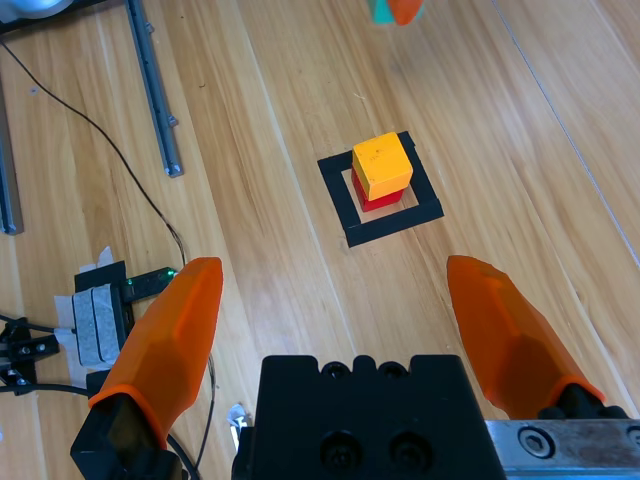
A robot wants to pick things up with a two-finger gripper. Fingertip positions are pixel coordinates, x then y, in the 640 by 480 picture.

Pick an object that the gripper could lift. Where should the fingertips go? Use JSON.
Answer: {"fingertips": [[341, 186], [417, 159]]}

